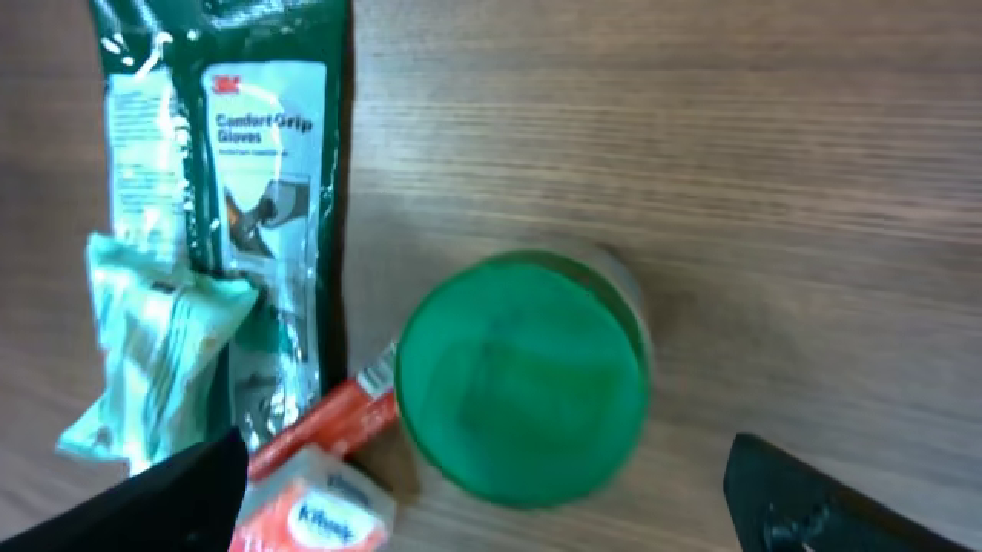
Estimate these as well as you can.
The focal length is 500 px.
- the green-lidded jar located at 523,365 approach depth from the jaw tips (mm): 32
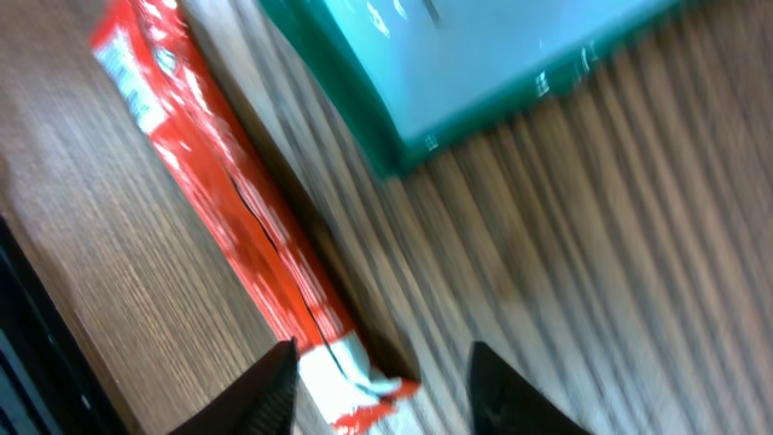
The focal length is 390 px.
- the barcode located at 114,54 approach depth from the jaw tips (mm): 65
